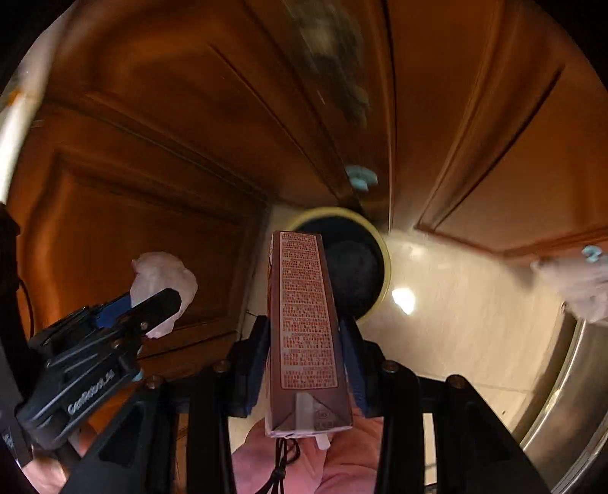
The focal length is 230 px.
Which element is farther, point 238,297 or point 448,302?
point 238,297

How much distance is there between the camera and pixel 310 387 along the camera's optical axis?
0.093 m

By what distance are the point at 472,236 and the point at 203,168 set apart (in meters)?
0.546

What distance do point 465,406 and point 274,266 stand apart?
0.125 metres

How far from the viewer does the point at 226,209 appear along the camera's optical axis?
0.525m

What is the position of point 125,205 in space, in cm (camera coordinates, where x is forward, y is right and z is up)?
(28.3, -28.5, 8.7)

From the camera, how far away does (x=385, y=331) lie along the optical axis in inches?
22.64

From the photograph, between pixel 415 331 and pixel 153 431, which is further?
pixel 415 331

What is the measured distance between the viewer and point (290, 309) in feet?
0.408

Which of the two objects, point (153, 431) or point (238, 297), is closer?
point (153, 431)

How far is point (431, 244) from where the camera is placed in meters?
0.534

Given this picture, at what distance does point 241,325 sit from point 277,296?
0.655 meters

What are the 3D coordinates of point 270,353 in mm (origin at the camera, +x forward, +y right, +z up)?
(106, -17, -45)

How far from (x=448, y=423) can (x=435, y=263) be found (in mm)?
566

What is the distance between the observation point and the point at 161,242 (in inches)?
14.75

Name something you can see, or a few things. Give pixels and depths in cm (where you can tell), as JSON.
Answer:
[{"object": "cream tile floor", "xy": [456, 304], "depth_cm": 51.1}, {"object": "bin", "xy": [384, 258], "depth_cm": 38.9}, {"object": "shiny metal container", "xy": [570, 399]}, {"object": "strawberry drink carton", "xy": [306, 315], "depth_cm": 12.4}]

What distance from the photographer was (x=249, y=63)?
0.100 metres

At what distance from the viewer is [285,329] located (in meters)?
0.115
